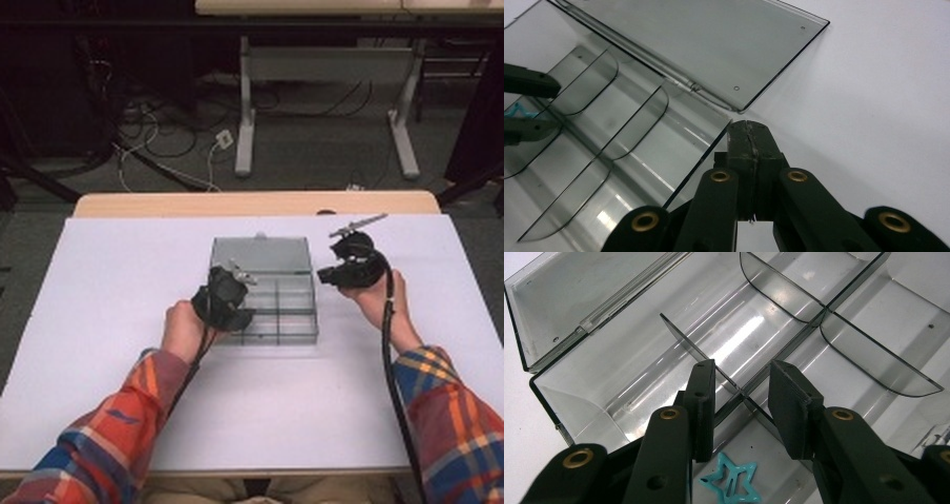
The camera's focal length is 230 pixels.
Operator: What's the camera depth reading for the small turquoise star-shaped hair clip near 732,484? Round it.
Robot: 11 cm.
Operator: What's the camera depth reading for the curved dividers near 874,357? Round it.
Robot: 11 cm.
Operator: What's the camera depth reading for pixel 758,397? Round it.
Robot: 12 cm.
Operator: What's the camera depth reading for pixel 809,436? Round it.
Robot: 7 cm.
Operator: What's the camera depth reading for pixel 720,455? Round it.
Robot: 12 cm.
Operator: What's the camera depth reading for pixel 631,351? Round it.
Robot: 14 cm.
Operator: From where the camera stands, is pixel 682,285 or pixel 700,408 closer?
Robot: Pixel 700,408.
Operator: what's the real distance the small turquoise star-shaped hair clip near 732,484 to the curved dividers near 874,357
Round it.
Robot: 9 cm.
